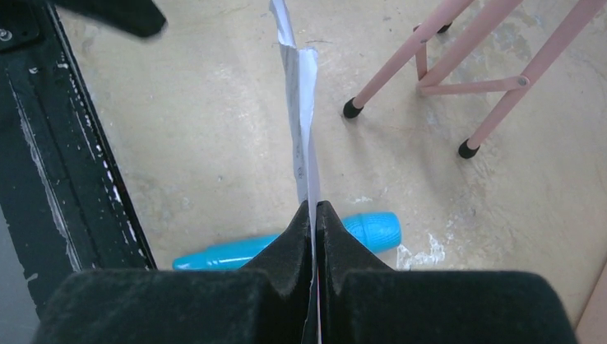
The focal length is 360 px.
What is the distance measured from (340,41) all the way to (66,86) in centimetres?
32.6

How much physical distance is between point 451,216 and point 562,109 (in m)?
0.209

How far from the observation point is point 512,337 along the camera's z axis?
0.030 m

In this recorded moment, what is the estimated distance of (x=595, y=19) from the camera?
465 millimetres

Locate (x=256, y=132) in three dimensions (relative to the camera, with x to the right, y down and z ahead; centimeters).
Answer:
(-5.5, -4.5, 41.9)

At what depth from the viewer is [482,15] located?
27.4cm

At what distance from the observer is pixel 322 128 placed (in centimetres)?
42.2

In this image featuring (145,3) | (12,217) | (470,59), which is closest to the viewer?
(145,3)

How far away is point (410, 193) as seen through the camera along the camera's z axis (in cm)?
41.0

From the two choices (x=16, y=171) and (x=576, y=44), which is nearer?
(x=16, y=171)

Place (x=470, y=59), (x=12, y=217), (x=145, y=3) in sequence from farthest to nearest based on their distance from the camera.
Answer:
(x=470, y=59) > (x=12, y=217) > (x=145, y=3)

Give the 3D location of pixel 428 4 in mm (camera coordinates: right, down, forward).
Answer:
(165, -220, 459)

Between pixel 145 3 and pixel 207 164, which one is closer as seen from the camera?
pixel 145 3

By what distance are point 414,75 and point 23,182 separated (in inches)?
18.08

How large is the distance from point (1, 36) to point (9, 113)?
92 millimetres

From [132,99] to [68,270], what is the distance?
19.5cm

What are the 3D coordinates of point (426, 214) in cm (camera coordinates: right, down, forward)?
(14.2, 4.9, 40.6)

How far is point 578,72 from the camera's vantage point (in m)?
0.448

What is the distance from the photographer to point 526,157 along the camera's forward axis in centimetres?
42.3

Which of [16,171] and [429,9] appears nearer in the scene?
[16,171]

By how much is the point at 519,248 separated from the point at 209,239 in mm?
353

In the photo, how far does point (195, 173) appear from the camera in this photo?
16.03 inches

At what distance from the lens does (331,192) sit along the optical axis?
1.338ft
